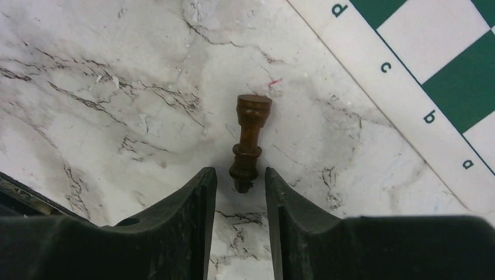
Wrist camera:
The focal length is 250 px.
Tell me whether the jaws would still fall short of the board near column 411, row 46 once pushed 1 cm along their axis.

yep

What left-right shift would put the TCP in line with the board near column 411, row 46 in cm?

8.5 cm right

